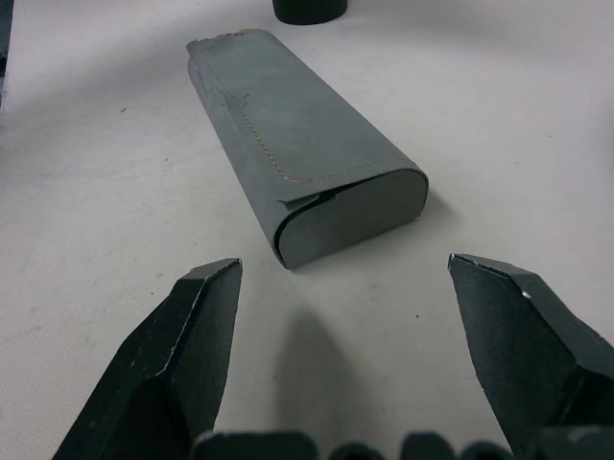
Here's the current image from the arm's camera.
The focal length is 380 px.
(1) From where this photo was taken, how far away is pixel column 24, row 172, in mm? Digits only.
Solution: 183
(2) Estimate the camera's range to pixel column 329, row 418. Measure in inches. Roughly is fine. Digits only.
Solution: 4
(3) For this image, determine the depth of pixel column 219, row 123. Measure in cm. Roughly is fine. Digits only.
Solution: 16
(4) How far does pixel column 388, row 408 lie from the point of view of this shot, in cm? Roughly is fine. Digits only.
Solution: 10
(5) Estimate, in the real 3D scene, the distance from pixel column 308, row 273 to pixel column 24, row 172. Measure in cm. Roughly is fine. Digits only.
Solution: 16
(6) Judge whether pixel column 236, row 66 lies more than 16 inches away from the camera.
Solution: nope
